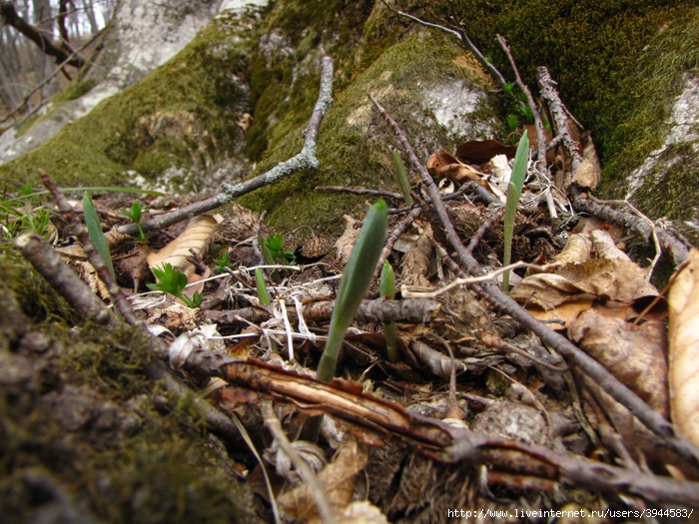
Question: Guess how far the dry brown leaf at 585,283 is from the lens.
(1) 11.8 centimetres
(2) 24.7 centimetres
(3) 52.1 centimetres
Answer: (2) 24.7 centimetres

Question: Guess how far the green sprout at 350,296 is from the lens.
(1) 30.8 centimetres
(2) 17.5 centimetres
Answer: (2) 17.5 centimetres

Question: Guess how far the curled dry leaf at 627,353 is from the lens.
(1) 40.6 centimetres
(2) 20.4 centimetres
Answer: (2) 20.4 centimetres

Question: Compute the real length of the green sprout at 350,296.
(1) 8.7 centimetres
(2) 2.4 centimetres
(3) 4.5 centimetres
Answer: (1) 8.7 centimetres

